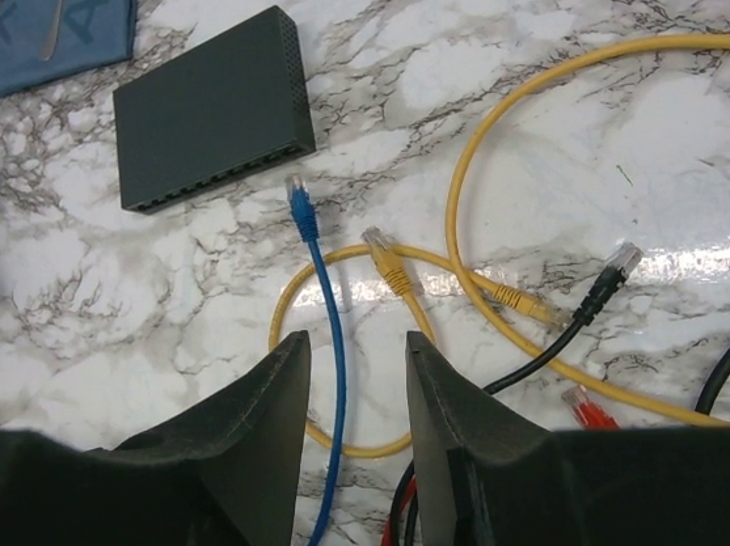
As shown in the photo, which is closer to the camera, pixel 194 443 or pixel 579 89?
pixel 194 443

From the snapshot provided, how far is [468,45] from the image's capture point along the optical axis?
309 millimetres

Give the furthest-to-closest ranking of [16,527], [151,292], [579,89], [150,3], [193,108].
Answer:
[150,3] → [151,292] → [193,108] → [579,89] → [16,527]

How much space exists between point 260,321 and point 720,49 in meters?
0.306

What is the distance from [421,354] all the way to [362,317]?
19.7cm

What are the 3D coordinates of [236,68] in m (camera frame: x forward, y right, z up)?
(0.354, -0.088, 0.140)

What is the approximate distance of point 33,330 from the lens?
45.8cm

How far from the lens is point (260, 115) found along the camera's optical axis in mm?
341

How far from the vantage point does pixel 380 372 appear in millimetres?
311

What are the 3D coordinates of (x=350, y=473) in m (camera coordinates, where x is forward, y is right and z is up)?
(0.312, -0.009, -0.122)

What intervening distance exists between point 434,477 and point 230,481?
34 millimetres

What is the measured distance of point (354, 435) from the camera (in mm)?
314

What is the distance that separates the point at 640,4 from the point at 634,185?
3.88 inches

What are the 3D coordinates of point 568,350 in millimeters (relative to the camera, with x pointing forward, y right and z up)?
(267, 107, -41)

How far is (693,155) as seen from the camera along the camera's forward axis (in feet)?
0.823

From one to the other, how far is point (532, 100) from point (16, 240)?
1.530ft

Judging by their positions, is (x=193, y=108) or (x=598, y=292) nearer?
(x=598, y=292)

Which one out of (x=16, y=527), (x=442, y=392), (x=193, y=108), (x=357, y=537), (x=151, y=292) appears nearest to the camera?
(x=16, y=527)

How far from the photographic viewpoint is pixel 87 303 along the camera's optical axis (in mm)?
431

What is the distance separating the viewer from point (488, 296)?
0.945ft

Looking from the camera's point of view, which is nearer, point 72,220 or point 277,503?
point 277,503

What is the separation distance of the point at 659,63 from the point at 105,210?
1.351 feet

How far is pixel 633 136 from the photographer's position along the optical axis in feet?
0.866
